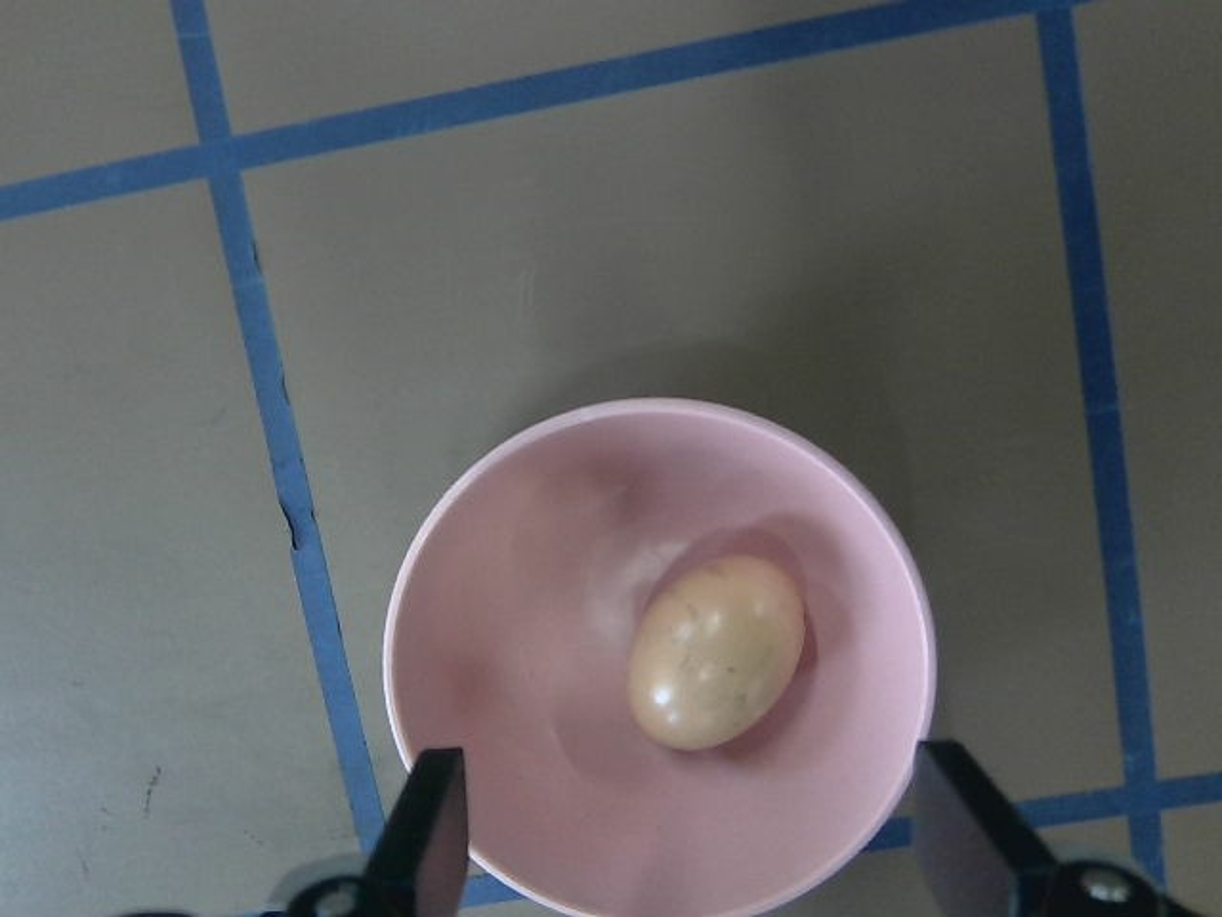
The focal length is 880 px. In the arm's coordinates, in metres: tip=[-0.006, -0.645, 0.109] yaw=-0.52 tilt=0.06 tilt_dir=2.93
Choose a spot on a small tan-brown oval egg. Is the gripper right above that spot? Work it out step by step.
Small tan-brown oval egg: at (718, 639)
Spot straight below the gripper: (679, 644)
Gap right in the image ≈ 0.009 m
Gap up in the image ≈ 0.002 m
Image right, in the arm's axes = (cos(yaw), sin(yaw)) = (cos(-0.52), sin(-0.52)) = (0.868, -0.497)
Image up, in the arm's axes = (-sin(yaw), cos(yaw)) = (0.497, 0.868)
Move = gap right × image right + gap up × image up = 0.009 × (0.868, -0.497) + 0.002 × (0.497, 0.868) = (0.009, -0.003) m
New position = tip + move = (-0.006, -0.645) + (0.009, -0.003) = (0.003, -0.648) m
Length of the move = √(0.009² + (-0.003)²) = 0.009 m
Lined up (within 0.02 m)? 0.009 < 0.02, so yes
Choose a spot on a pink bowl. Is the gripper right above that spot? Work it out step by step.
Pink bowl: at (531, 572)
Spot straight below the gripper: (679, 644)
Gap right in the image ≈ -0.042 m
Gap up in the image ≈ 0.015 m
Image right, in the arm's axes = (cos(yaw), sin(yaw)) = (cos(-0.52), sin(-0.52)) = (0.868, -0.497)
Image up, in the arm's axes = (-sin(yaw), cos(yaw)) = (0.497, 0.868)
Move = gap right × image right + gap up × image up = -0.042 × (0.868, -0.497) + 0.015 × (0.497, 0.868) = (-0.029, 0.034) m
New position = tip + move = (-0.006, -0.645) + (-0.029, 0.034) = (-0.035, -0.611) m
Length of the move = √((-0.029)² + 0.034²) = 0.045 m
Lined up (within 0.02 m)? 0.045 ≥ 0.02, so no
